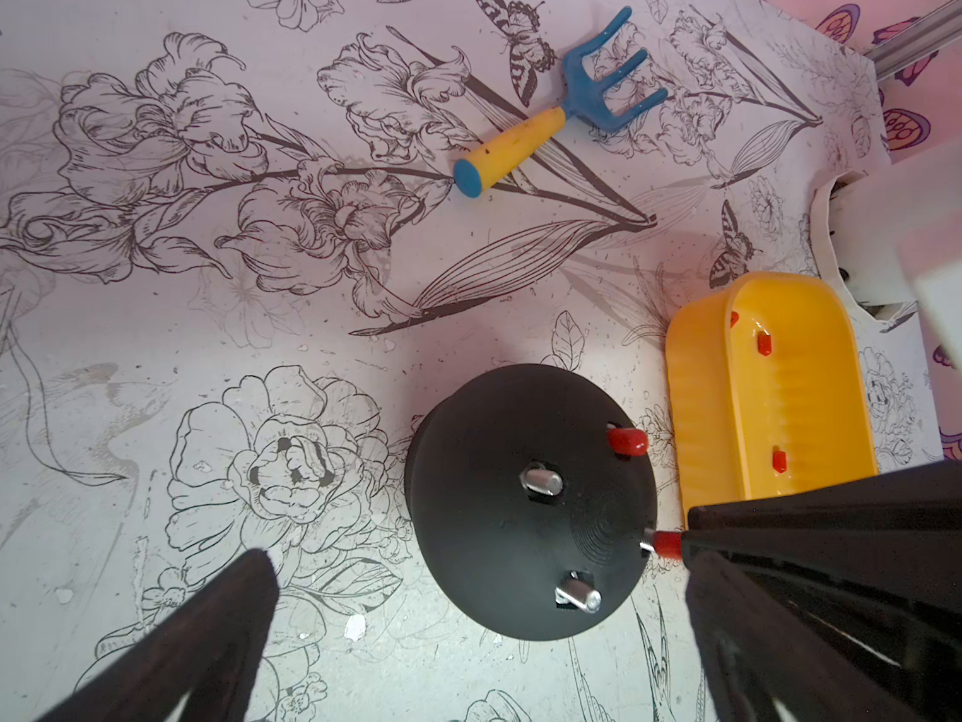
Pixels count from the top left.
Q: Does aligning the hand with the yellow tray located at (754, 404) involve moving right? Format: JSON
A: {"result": true}
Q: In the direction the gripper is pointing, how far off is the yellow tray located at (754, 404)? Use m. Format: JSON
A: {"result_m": 0.258}
